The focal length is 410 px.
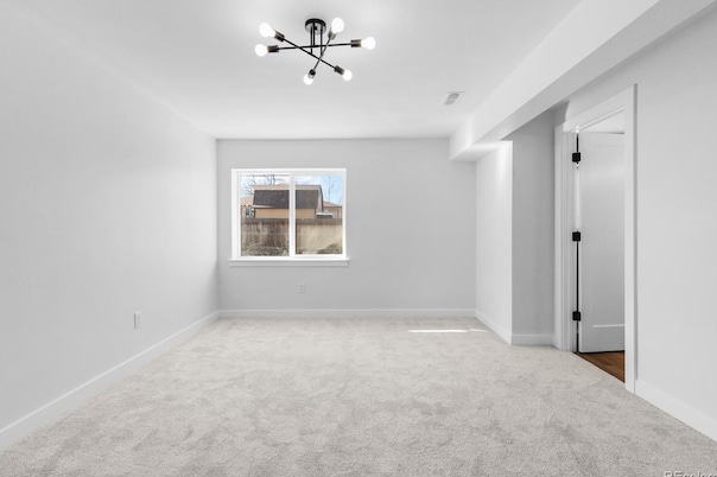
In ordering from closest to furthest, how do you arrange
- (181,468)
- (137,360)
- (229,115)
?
(181,468) → (137,360) → (229,115)

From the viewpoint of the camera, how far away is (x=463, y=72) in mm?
3205

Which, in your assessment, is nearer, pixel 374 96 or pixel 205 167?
pixel 374 96

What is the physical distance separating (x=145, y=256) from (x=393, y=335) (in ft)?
8.55

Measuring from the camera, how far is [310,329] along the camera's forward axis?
4840 millimetres

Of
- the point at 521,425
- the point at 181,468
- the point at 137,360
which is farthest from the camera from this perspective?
the point at 137,360

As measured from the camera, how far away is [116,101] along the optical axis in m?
3.23

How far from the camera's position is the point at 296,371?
3.37m

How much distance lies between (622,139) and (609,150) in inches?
6.3

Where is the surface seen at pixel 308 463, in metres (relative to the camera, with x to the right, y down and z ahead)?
(-0.25, 1.10, 2.02)

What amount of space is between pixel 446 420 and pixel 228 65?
287 cm

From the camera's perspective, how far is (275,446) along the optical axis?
218 cm

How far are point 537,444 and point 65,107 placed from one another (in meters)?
3.49

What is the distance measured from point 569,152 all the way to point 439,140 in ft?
6.29

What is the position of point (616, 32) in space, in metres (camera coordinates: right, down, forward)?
(1.23, -0.98, 1.94)

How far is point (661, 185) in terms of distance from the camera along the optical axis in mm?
2501

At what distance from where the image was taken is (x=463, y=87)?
3.52 meters

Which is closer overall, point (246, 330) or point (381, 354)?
point (381, 354)

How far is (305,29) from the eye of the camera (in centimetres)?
250

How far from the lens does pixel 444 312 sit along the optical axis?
5.47 metres

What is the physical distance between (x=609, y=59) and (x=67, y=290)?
3.58 metres

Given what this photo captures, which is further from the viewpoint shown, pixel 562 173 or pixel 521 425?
pixel 562 173

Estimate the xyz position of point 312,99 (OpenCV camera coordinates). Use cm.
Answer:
(-43, -130, 381)
